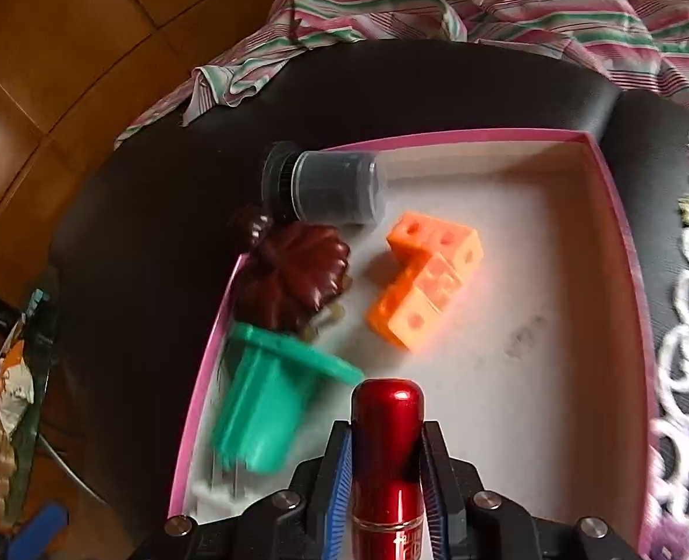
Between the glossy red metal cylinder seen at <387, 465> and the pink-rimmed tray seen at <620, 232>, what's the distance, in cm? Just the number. 13.1
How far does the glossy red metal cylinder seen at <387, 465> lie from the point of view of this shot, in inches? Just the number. 4.0
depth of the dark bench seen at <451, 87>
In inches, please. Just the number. 10.9
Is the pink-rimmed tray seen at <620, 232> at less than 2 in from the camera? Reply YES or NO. NO.
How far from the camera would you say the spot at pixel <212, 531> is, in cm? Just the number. 6.3
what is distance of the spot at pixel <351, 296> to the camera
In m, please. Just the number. 0.185
